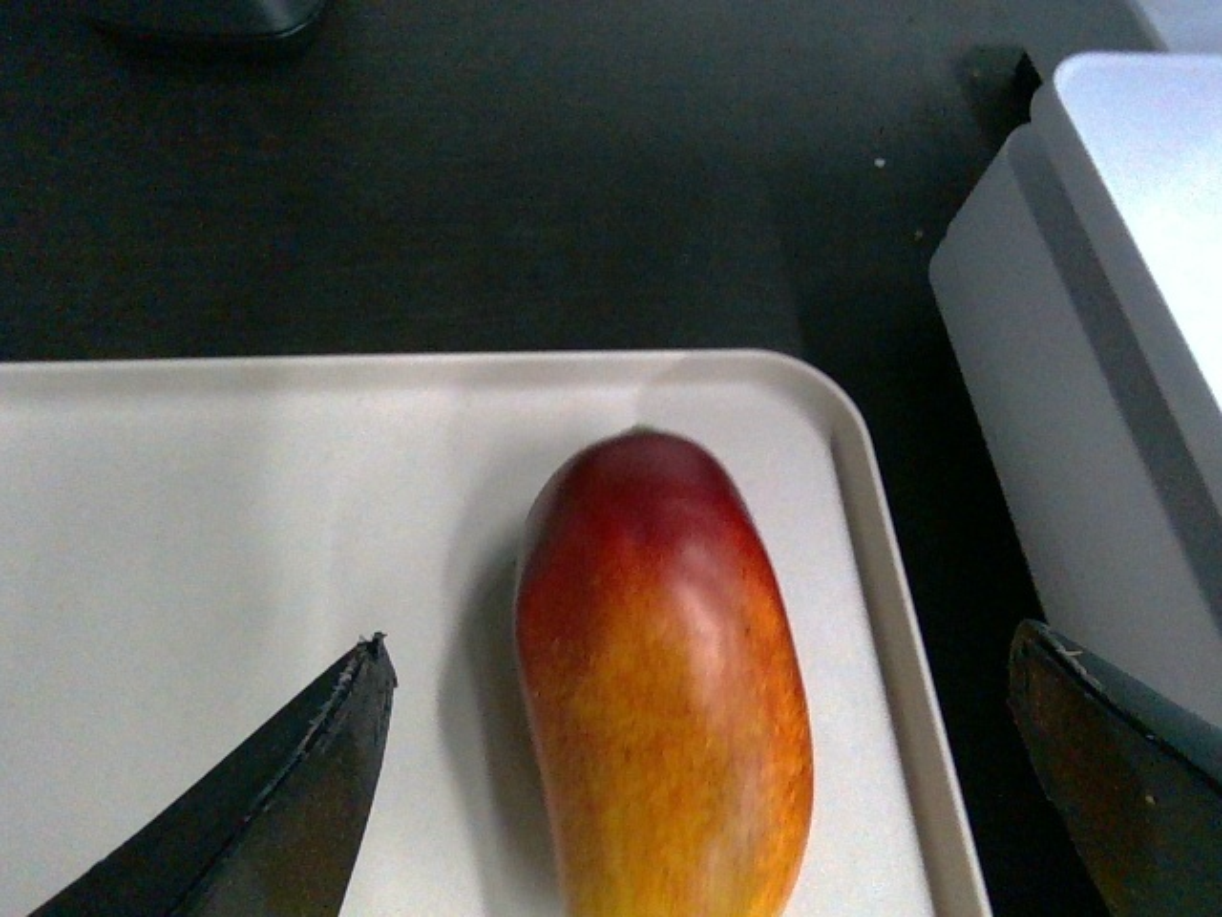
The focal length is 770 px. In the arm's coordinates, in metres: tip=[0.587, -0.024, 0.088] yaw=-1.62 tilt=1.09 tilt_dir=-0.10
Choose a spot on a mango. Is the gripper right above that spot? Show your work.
Mango: at (663, 696)
Going straight down, the gripper lands at: (660, 731)
Offset right in the image ≈ 0.001 m
Offset up in the image ≈ 0.006 m
Image right, in the arm's axes = (cos(yaw), sin(yaw)) = (cos(-1.62), sin(-1.62)) = (-0.049, -0.999)
Image up, in the arm's axes = (-sin(yaw), cos(yaw)) = (0.999, -0.049)
Move = offset right * image right + offset up * image up = 0.001 * (-0.049, -0.999) + 0.006 * (0.999, -0.049) = (0.006, -0.001) m
Goal = tip + move = (0.587, -0.024) + (0.006, -0.001) = (0.593, -0.025) m
Distance to move = sqrt(0.006^2 + (-0.001)^2) = 0.006 m
Lined up (within 0.02 m)? 0.006 < 0.02, so yes
